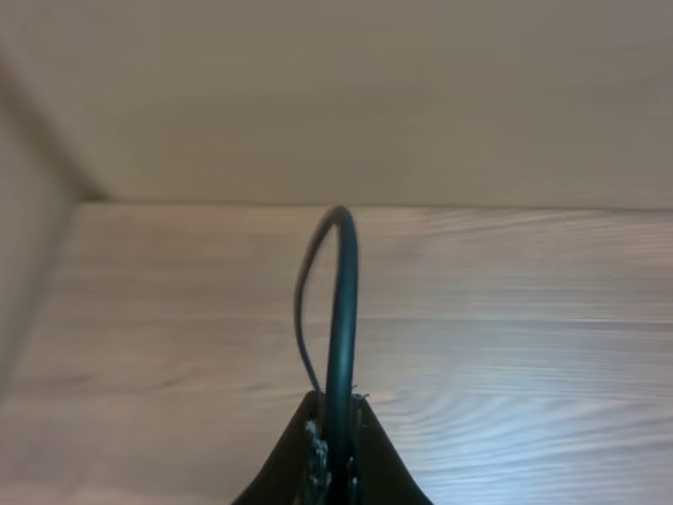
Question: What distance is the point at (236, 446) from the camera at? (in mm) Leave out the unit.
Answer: 503

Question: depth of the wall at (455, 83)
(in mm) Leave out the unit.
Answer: 467

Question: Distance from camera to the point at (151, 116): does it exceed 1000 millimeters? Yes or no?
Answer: No

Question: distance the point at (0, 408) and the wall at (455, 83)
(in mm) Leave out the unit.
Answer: 637

